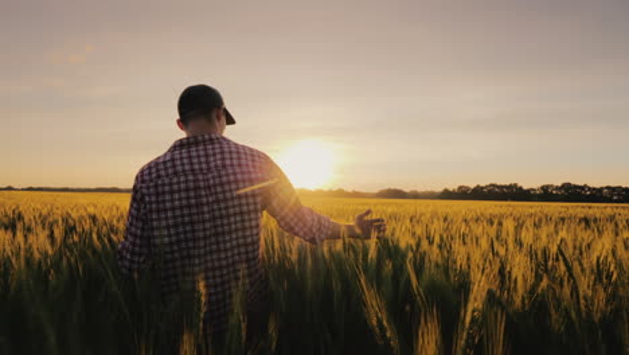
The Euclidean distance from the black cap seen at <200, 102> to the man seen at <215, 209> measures 0.40m.
